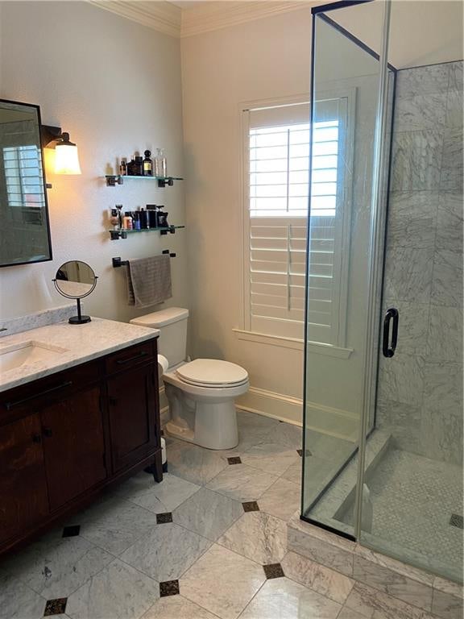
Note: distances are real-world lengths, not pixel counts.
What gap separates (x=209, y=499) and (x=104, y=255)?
1.54 metres

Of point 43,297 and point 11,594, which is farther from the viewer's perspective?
point 43,297

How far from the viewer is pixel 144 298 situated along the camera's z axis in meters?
3.17

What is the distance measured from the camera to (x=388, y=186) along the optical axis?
105 inches

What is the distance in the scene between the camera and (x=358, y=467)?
2186 mm

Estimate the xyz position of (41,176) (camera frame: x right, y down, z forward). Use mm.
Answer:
(-978, -685, 2482)

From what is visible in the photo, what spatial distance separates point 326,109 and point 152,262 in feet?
5.37

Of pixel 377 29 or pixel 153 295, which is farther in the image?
pixel 153 295

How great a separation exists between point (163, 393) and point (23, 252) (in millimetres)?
1509

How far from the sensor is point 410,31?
246 cm

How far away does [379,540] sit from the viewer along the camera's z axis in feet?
6.79

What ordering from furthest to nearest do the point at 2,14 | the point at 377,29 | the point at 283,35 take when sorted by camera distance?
the point at 283,35 > the point at 2,14 > the point at 377,29

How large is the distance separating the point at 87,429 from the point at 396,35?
2429mm

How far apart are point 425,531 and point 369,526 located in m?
0.30

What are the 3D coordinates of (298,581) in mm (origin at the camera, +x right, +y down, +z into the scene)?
(279, 1141, 2029)

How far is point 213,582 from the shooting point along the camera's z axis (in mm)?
2029

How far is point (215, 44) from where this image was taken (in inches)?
127

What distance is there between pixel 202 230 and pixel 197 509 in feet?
6.31

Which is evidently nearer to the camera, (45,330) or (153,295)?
(45,330)

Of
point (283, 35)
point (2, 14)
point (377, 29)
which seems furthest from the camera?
point (283, 35)

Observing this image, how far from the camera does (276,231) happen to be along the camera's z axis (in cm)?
320

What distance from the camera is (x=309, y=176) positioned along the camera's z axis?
1974mm

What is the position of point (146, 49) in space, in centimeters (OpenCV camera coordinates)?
(-55, -166, 309)
